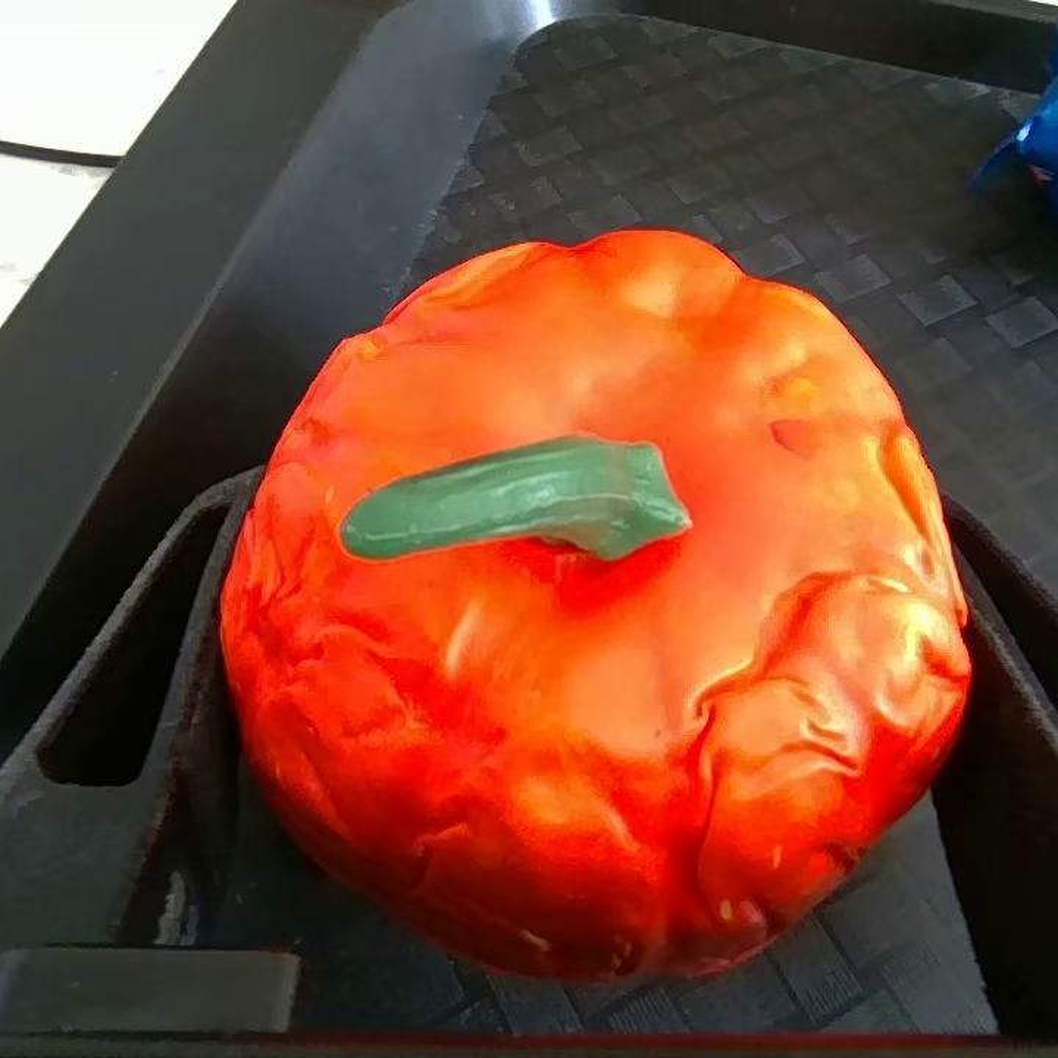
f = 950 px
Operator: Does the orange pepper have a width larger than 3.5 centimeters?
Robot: yep
